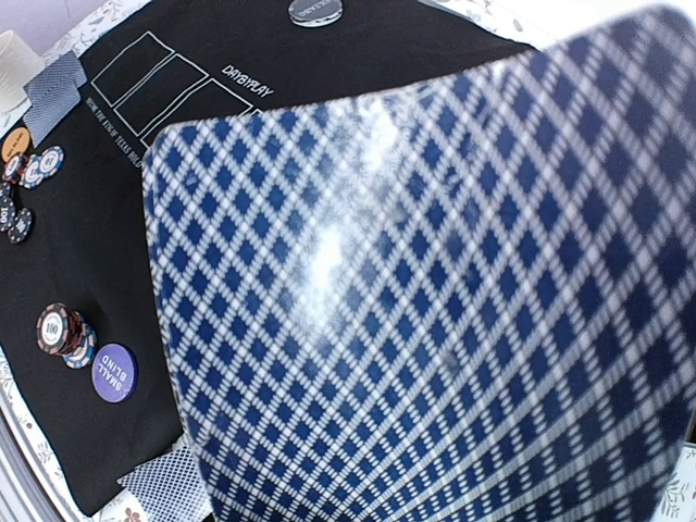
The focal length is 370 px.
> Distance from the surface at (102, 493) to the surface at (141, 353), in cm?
~12.4 cm
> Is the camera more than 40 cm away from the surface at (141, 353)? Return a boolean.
false
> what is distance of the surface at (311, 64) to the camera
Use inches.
~12.8 in
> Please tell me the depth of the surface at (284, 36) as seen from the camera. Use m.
~0.342 m
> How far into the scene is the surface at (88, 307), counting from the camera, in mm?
~259 mm
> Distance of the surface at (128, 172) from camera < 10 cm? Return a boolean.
false
